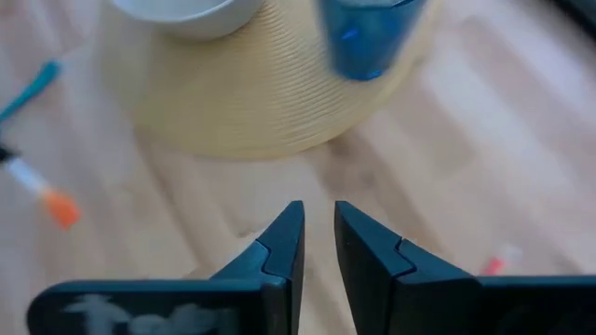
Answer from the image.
Pulling the bowl at (201, 20) toward the side edge of the photo it's farthest from: right or left? right
Ignoring the half of the frame that the part of the bowl at (201, 20) is in, which half remains to look at, right or left? right
